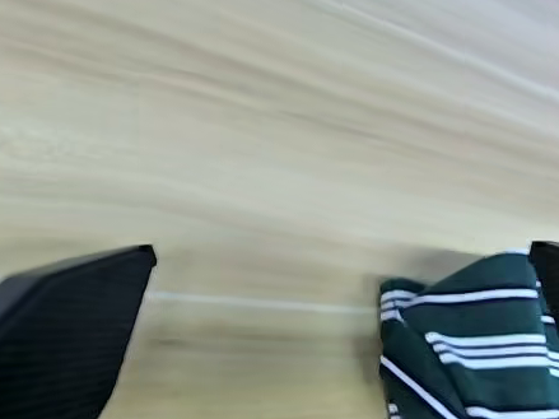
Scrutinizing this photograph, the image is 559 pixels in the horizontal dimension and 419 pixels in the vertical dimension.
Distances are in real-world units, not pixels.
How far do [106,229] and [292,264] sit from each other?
0.223 ft

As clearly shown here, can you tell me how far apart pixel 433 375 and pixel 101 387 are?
104 mm

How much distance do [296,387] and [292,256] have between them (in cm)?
5.0

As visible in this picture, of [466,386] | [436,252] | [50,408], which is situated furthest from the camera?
[436,252]

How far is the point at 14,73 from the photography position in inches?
6.07

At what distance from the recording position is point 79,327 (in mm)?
70

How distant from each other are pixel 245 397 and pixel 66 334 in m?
0.071

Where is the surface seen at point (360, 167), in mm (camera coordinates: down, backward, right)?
(-21, -189, 40)

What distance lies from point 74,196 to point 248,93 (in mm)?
88

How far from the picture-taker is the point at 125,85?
167 millimetres

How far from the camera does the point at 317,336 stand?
141 millimetres

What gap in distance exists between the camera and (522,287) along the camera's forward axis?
0.432 feet

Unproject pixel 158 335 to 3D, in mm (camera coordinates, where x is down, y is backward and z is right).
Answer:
(40, -122, -38)

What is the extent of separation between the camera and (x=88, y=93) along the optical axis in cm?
16.0

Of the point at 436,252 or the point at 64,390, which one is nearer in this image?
the point at 64,390

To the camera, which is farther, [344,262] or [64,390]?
[344,262]

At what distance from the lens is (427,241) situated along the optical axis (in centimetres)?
18.2

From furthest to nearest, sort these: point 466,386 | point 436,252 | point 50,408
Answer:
point 436,252, point 466,386, point 50,408

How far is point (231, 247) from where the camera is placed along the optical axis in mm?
149

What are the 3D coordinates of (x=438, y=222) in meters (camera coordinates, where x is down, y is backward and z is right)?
(0.006, -0.190, 0.081)

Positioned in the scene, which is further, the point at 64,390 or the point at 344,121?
the point at 344,121

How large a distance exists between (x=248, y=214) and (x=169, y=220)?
3.0cm

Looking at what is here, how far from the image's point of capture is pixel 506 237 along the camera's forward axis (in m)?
0.199
